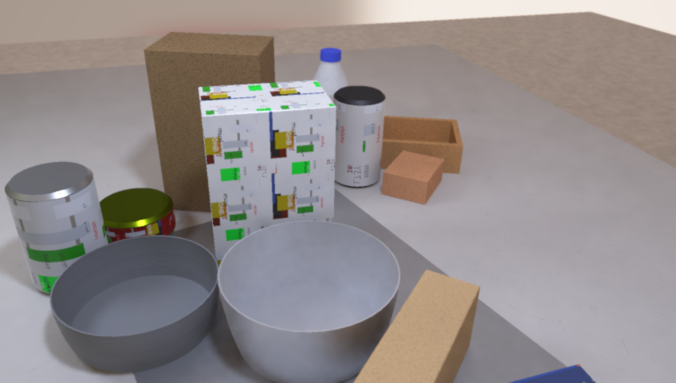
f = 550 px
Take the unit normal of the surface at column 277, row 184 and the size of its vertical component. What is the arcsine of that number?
0 deg.
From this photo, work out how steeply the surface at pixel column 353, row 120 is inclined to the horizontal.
90 deg.
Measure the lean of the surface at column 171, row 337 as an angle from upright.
6 deg.
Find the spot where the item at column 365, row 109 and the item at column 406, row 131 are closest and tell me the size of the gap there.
0.2 inches.
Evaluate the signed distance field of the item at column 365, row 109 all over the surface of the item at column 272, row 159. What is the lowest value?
4.4 inches.
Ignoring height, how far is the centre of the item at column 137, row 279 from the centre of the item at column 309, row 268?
5.9 inches.
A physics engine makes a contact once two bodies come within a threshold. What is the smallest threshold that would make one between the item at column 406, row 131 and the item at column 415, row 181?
0.2 inches.
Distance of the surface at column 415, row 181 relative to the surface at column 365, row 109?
4.3 inches.
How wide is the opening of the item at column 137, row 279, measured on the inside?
5.4 inches.
